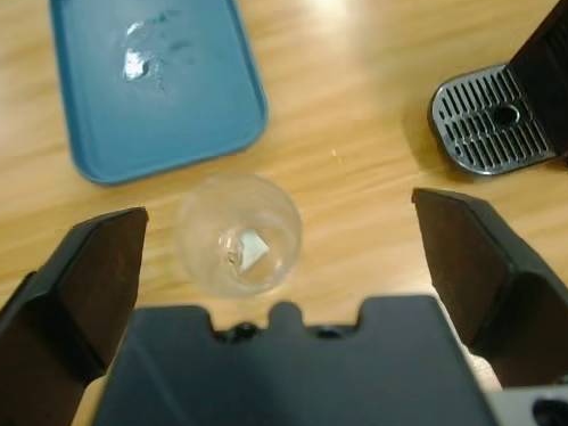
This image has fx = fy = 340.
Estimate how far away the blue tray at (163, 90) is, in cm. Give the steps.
Physical size ≈ 17.2 cm
Edges: (61, 81), (244, 32)
Size in the image = √((244 - 61)² + (81 - 32)²) = 189 px
Depth = focal length · physical size / size in the image = 340 · 17.2 / 189 = 30.9 cm
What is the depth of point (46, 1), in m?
0.330
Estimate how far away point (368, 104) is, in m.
0.291
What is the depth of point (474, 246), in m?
0.081
